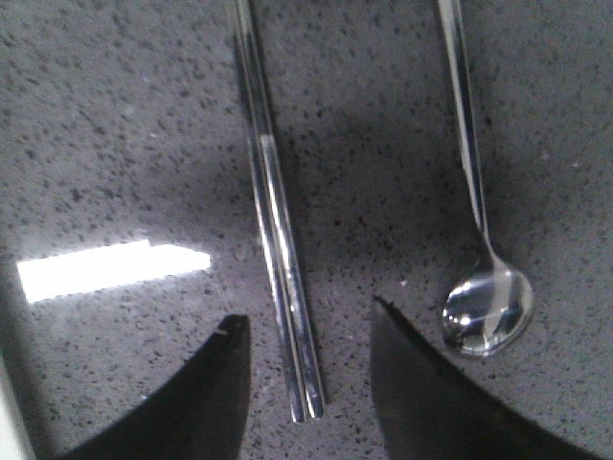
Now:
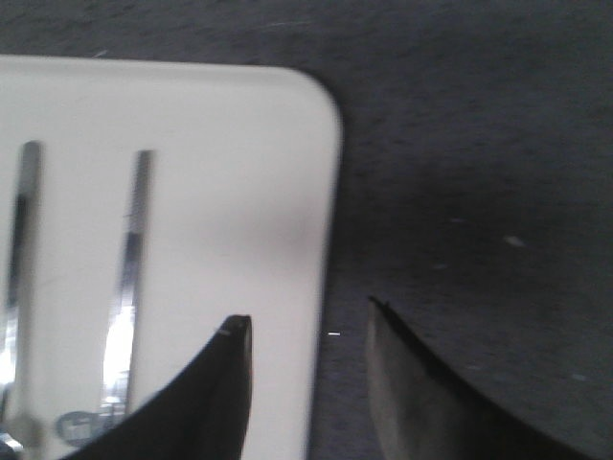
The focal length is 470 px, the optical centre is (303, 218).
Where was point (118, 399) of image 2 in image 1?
out of view
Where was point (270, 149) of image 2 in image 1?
out of view
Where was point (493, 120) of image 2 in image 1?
out of view
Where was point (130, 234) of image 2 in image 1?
out of view
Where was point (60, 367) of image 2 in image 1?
out of view
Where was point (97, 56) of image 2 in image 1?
out of view
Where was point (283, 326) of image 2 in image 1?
out of view
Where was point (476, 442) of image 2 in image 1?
on the gripper
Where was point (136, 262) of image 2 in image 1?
out of view
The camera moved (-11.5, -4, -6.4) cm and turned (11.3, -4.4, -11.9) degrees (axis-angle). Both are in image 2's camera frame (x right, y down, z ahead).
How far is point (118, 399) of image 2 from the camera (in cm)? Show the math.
Match in image 1: out of view, so can't triangulate
Estimated depth ≈ 23.8 cm
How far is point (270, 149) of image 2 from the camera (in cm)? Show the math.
Match in image 1: out of view, so can't triangulate
Estimated depth ≈ 23.4 cm
